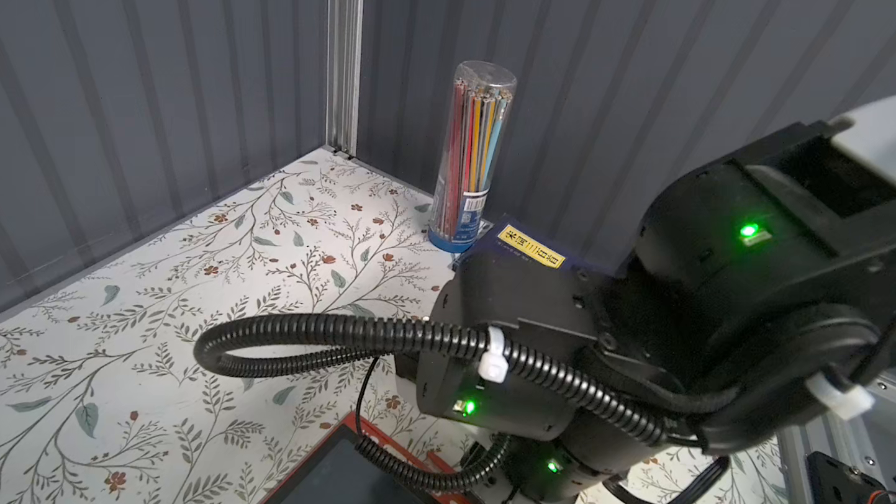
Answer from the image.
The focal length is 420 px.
10 centimetres wide hole, the pencil tube at (484, 84) pass or not
Yes or no?

yes

Let me know the depth of the pencil tube at (484, 84).

About 43.9 centimetres.

